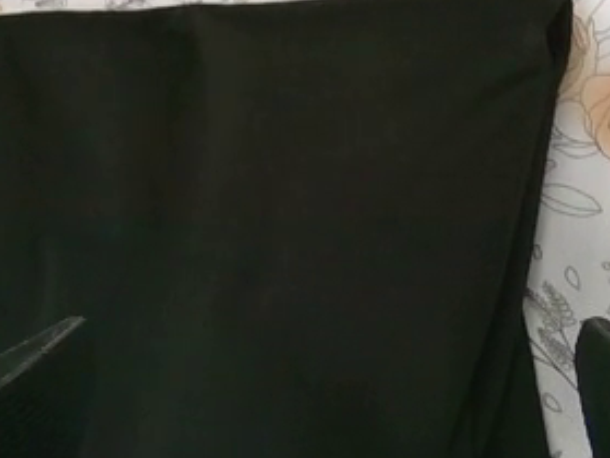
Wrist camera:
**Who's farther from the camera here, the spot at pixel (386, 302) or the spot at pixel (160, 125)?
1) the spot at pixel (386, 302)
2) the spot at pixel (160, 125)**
2

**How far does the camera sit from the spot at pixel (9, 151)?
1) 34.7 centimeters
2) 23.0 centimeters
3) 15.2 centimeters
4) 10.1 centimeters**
1

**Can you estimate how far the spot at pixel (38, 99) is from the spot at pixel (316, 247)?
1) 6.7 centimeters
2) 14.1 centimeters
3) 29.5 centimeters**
2

